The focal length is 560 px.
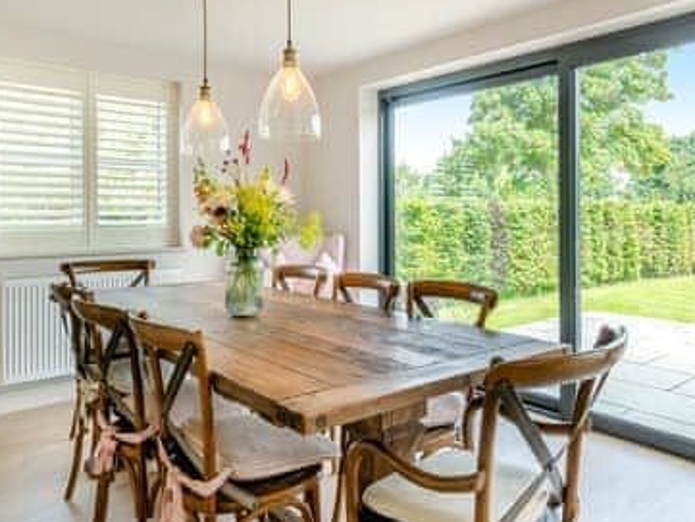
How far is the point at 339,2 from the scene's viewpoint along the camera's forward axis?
312 centimetres

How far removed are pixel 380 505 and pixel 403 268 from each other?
3.29 meters

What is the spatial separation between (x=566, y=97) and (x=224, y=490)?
278 cm

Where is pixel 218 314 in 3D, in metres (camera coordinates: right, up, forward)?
(-0.55, -0.22, 2.49)

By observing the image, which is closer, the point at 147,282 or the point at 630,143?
the point at 630,143

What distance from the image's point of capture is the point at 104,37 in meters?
3.83

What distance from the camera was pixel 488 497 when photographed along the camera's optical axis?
1197 millimetres

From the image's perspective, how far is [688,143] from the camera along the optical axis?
2.82 meters

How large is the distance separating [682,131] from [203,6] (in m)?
2.79

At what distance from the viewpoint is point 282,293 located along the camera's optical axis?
2.98 m

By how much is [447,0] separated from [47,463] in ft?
10.7

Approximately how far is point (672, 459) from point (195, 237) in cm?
257

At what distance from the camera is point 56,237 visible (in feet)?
13.1

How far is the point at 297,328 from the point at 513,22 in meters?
2.40

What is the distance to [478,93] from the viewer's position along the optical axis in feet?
12.7

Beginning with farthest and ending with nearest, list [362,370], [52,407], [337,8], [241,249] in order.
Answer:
[52,407] → [337,8] → [241,249] → [362,370]

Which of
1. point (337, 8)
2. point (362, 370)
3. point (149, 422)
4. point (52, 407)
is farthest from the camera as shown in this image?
point (52, 407)

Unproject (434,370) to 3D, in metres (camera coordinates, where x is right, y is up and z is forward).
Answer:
(0.24, -0.29, 1.58)

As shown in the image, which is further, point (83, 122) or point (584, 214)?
point (83, 122)

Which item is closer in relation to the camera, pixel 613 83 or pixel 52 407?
pixel 613 83

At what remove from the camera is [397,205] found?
4.67 meters

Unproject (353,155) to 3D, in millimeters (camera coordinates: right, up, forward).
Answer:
(57, 901, 4616)

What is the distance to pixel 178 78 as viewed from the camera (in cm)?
431
